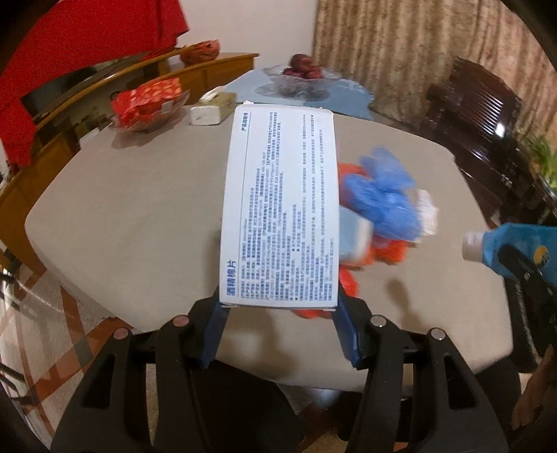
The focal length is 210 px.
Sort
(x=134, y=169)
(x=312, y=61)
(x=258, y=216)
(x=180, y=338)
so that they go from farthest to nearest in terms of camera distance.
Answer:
1. (x=312, y=61)
2. (x=134, y=169)
3. (x=258, y=216)
4. (x=180, y=338)

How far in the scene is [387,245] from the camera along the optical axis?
23.5cm

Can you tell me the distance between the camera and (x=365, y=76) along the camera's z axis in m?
1.71

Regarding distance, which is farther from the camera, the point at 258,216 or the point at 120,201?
the point at 120,201

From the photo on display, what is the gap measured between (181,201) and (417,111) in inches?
90.47

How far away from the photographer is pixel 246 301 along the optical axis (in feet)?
0.29

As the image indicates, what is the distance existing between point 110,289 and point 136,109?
1.280 feet

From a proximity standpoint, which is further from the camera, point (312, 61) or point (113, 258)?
point (312, 61)

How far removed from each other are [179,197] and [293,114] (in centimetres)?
28.1

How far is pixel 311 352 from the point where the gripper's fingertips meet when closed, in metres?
0.12

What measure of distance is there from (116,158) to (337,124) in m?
0.59

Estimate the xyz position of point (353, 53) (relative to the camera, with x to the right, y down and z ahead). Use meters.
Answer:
(0.769, -1.840, 1.600)

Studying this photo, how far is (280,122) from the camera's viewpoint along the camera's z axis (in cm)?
10.1

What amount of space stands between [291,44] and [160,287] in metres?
2.48

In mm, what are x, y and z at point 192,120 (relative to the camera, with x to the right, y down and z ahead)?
(-229, -281, 474)

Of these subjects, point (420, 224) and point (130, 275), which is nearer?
point (420, 224)

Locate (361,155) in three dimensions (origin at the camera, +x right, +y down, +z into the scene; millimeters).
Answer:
(169, -153, 406)

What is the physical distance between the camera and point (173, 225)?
28.8 centimetres

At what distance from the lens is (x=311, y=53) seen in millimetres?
1897

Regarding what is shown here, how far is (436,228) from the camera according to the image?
0.961ft

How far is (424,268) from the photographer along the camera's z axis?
0.816 ft

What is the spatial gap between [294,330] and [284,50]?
242.2 centimetres

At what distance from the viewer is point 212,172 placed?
360mm

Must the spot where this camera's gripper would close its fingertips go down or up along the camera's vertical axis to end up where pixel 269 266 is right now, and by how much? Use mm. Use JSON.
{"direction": "up", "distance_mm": 18}

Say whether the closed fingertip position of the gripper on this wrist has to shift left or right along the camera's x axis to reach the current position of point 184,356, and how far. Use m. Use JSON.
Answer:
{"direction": "left", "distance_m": 0.033}

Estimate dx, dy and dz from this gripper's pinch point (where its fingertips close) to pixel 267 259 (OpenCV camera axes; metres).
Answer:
(-0.005, -0.021, -0.038)

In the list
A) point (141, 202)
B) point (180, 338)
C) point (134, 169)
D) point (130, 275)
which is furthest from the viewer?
point (134, 169)
